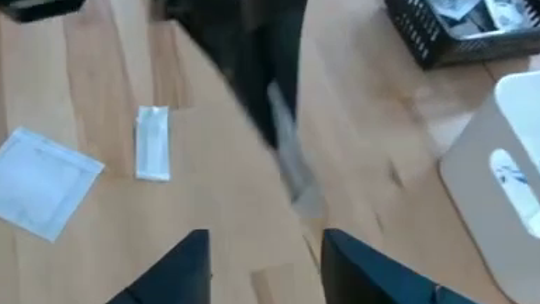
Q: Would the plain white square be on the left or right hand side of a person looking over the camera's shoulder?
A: left
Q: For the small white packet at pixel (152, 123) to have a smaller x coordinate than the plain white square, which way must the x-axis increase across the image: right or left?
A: left
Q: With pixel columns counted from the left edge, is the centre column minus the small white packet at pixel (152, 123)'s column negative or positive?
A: positive
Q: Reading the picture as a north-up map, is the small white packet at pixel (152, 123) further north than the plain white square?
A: yes
